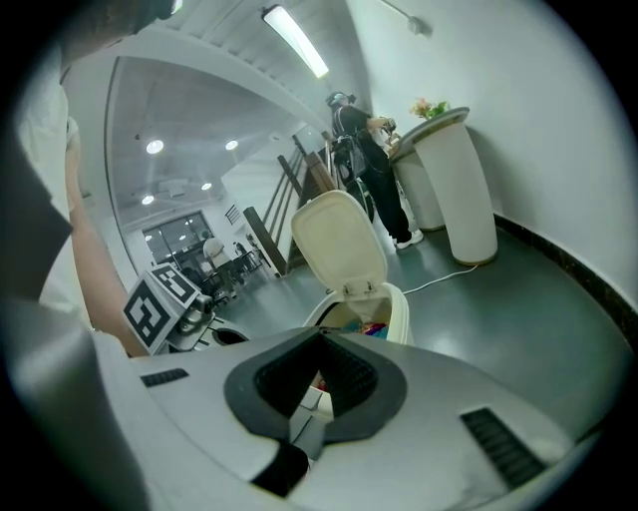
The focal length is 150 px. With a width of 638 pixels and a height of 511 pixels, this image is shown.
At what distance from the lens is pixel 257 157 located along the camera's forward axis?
3.578 metres

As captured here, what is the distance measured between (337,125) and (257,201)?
2442mm

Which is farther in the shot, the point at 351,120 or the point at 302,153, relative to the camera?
the point at 302,153

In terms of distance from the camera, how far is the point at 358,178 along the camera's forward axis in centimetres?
118.4

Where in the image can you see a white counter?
(454, 191)

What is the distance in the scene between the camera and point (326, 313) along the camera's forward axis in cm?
39.7

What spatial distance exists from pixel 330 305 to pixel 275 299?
72.55 inches

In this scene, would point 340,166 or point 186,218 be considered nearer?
point 340,166

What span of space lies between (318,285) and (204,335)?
5.304 feet

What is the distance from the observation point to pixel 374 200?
1.301m

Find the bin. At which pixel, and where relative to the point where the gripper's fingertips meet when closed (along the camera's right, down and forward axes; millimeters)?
(394, 304), offset (156, 48, 158)

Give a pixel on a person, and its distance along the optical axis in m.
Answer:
[369,171], 1.144 m

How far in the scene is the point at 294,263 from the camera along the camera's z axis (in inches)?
118.48

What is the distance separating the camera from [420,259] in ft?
3.472

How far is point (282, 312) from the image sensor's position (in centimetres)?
159.8

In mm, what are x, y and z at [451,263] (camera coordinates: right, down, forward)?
(883, 75, 799)

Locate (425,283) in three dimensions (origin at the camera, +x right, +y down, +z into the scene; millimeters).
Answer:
(672, 195, 811)

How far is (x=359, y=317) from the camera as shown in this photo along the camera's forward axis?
0.431 meters

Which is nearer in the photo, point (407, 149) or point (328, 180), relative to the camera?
point (407, 149)

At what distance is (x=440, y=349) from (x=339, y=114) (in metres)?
1.751
